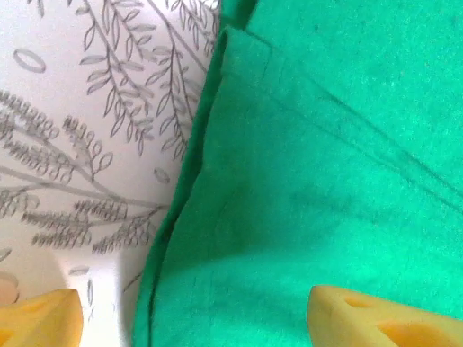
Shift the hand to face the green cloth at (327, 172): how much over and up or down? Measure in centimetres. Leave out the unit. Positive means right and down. [4.8, -1.8]
